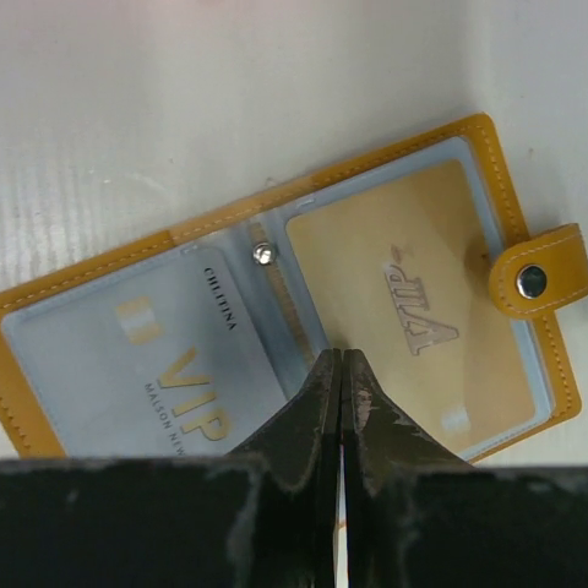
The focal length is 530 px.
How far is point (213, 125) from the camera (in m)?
0.145
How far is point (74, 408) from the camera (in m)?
0.137
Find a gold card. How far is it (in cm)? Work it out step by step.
Location: (390, 245)
Edge pixels: (370, 188), (465, 448)
Span in the image = sqrt((465 - 370)**2 + (448 - 188)**2) = 277 px
Real span ~ 8.6 cm
Depth = focal length * real span / span in the image = 530 * 8.6 / 277 = 16.5 cm
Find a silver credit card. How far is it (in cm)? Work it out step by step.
Location: (137, 348)
Edge pixels: (45, 411), (254, 329)
Span in the image = sqrt((254 - 45)**2 + (411 - 329)**2) = 225 px
Real span ~ 5.7 cm
Depth = focal length * real span / span in the image = 530 * 5.7 / 225 = 13.4 cm
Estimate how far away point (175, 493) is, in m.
0.032
